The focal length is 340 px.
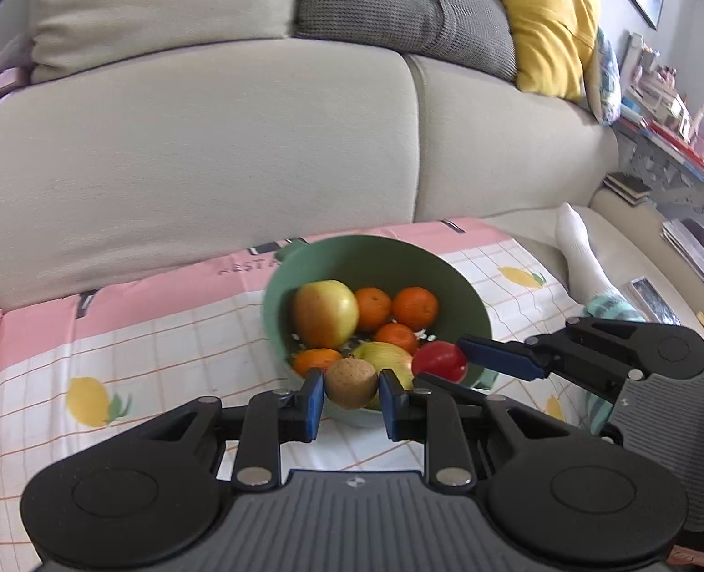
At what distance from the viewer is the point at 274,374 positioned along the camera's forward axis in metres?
0.297

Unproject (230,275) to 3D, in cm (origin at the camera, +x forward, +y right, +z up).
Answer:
(38.4, -14.4, 1.2)

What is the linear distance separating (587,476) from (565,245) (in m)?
0.646

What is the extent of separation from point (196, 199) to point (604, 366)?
444mm

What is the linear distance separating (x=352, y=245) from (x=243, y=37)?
35.6 centimetres

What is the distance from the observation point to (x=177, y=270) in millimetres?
410

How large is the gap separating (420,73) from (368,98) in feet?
0.420

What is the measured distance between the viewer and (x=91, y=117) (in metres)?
0.290

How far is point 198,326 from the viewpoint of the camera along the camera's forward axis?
32.7cm

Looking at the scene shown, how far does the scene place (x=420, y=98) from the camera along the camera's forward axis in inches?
19.57

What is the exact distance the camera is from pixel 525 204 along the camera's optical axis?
70.4 centimetres

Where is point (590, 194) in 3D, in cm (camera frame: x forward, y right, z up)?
(85.4, 75.2, 29.9)

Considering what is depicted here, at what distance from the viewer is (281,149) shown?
424 millimetres

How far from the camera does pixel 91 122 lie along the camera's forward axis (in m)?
0.292

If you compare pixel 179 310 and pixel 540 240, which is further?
pixel 540 240

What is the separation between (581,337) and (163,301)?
1.281ft

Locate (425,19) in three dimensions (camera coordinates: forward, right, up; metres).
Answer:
(0.434, 0.122, 0.453)

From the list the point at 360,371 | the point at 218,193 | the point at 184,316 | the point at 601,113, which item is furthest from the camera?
the point at 601,113

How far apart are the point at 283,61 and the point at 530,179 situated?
588mm

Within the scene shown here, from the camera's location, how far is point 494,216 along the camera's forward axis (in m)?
0.665

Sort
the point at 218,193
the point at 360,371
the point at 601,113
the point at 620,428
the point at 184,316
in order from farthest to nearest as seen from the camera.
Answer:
1. the point at 601,113
2. the point at 218,193
3. the point at 184,316
4. the point at 360,371
5. the point at 620,428

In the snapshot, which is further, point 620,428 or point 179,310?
point 179,310
